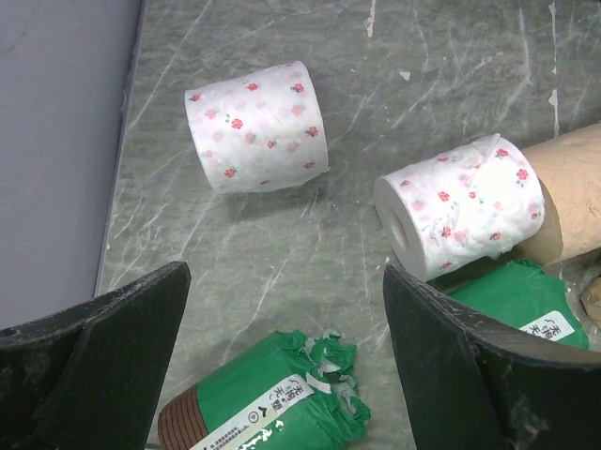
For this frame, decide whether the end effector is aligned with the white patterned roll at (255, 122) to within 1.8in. no
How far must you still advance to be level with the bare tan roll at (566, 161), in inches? About 6.8in along the axis.
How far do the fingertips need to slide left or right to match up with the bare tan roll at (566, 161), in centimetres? Roughly 23.2cm right for the bare tan roll at (566, 161).
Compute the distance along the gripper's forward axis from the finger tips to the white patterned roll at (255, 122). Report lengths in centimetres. Still 19.4cm.
